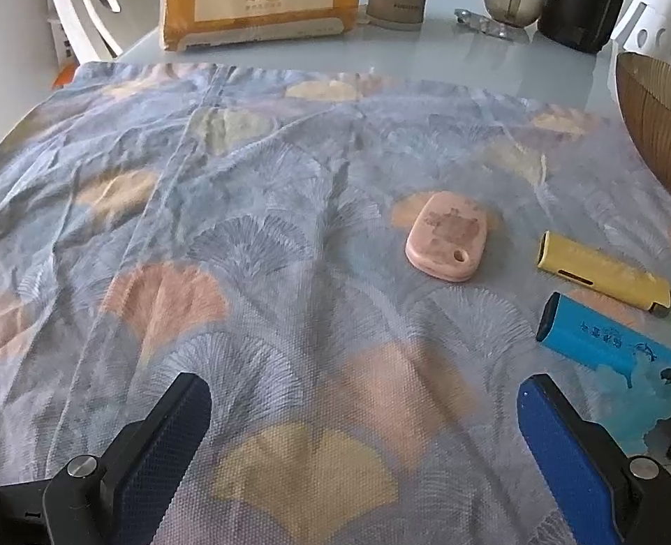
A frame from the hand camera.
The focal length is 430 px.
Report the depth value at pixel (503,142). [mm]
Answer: Maybe 272 millimeters.
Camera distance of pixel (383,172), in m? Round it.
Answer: Maybe 0.23 meters.
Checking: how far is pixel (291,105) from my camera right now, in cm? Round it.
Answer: 28 centimeters or so.
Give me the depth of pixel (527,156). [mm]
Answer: 264 millimeters or so.
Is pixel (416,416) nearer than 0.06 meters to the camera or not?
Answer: No.
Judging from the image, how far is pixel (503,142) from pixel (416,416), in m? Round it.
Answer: Roughly 0.21 meters.
